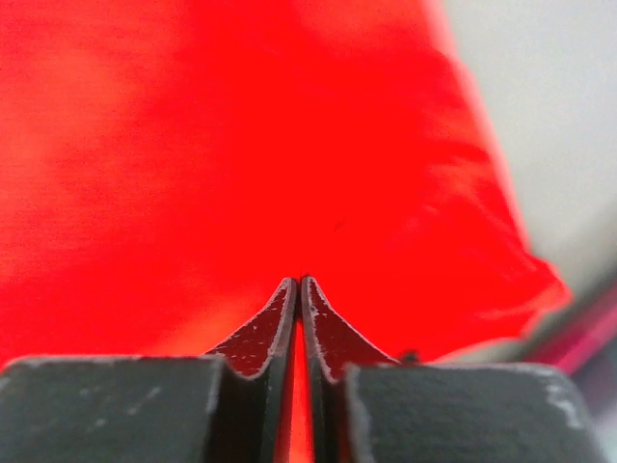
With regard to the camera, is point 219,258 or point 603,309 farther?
point 603,309

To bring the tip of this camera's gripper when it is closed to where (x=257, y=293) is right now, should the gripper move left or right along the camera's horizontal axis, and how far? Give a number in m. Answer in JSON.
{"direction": "left", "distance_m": 0.026}

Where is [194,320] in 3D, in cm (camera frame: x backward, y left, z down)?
(-22.0, 6.7, 5.0)

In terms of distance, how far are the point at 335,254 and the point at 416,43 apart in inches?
4.89

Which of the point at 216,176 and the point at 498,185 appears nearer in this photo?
the point at 216,176

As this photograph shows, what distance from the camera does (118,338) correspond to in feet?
0.697

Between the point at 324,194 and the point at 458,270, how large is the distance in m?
0.105

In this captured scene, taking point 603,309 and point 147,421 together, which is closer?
point 147,421

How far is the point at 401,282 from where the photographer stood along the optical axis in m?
0.238

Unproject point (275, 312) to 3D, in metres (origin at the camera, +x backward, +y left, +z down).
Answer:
(-0.105, 0.009, 0.021)

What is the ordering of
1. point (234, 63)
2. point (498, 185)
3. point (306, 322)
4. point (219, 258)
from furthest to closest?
point (498, 185) > point (219, 258) > point (234, 63) > point (306, 322)

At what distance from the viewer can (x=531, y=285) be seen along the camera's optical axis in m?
0.256

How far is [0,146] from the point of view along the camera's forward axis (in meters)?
0.176

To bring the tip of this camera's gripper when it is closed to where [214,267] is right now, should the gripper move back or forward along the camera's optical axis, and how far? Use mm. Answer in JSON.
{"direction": "forward", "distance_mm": 61}

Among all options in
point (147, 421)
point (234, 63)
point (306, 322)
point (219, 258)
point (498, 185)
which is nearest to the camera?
point (147, 421)

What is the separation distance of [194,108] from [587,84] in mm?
246

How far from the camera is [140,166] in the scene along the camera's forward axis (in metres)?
0.190

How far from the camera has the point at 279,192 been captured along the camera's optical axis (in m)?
0.206

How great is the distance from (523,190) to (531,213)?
1.9 centimetres

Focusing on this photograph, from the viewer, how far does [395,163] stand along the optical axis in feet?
0.721

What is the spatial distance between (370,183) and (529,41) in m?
0.130

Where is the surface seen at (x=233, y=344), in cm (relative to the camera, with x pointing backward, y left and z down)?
(-8.3, 1.7, 2.4)

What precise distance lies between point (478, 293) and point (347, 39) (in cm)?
17.8

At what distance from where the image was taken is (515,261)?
25.1 centimetres

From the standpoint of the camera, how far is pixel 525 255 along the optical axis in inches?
9.94

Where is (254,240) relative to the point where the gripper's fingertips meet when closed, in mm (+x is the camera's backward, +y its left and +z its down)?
(-61, 26, -17)

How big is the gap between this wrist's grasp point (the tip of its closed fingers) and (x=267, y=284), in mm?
73
